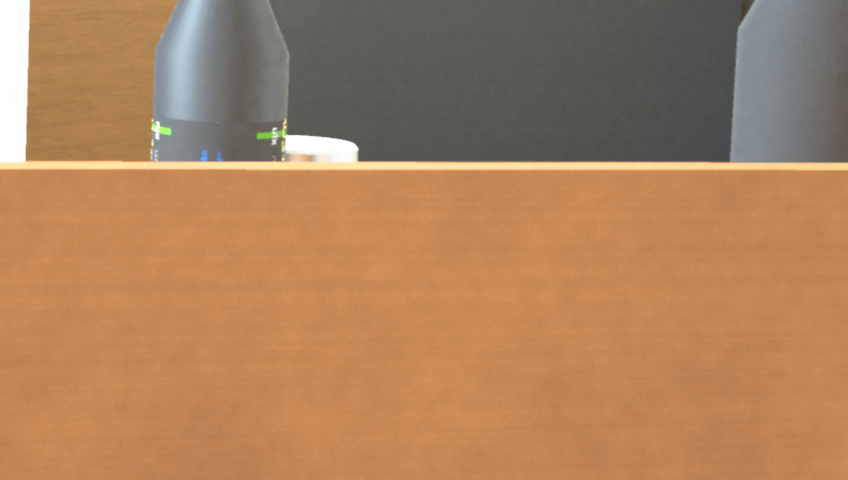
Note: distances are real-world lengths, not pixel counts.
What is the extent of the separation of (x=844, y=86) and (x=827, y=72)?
1.0cm

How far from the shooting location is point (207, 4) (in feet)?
5.815

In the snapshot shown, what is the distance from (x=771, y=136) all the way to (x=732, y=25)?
2066 mm

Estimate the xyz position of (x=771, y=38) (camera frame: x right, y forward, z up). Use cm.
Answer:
(16.2, 148.2, 9.4)

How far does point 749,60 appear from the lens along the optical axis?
58.88 inches

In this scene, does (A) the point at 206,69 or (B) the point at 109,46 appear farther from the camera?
(B) the point at 109,46

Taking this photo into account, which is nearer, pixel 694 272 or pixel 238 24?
pixel 694 272

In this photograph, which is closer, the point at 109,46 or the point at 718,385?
the point at 718,385

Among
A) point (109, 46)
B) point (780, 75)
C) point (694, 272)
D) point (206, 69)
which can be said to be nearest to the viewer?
point (694, 272)

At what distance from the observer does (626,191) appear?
3.764 feet

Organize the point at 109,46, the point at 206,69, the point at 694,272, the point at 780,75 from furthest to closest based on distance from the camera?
the point at 109,46 > the point at 206,69 > the point at 780,75 > the point at 694,272

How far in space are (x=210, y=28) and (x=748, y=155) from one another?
39.1cm

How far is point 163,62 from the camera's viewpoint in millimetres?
1780

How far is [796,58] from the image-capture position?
1.475 meters

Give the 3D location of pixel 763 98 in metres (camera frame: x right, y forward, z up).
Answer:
(0.159, 1.488, 0.066)

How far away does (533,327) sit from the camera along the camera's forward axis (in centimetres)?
114.3

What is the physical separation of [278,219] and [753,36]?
447 mm

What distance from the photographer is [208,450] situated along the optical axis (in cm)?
111.0

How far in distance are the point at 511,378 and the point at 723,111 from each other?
95.72 inches

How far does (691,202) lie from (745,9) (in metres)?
2.435

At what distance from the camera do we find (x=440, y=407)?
1.136m

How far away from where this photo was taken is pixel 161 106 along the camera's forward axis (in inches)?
70.26

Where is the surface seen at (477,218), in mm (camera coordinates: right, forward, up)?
(19, 1130, 8)
